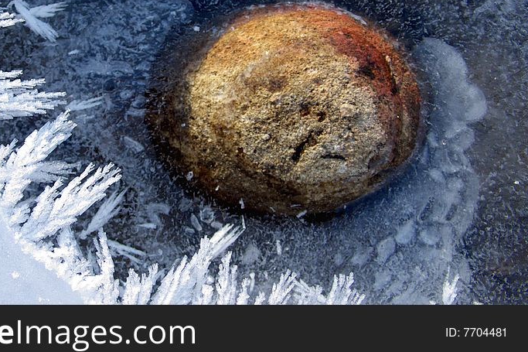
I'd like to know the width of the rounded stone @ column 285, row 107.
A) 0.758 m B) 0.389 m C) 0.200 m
C
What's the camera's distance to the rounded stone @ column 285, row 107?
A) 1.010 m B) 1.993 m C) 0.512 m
C
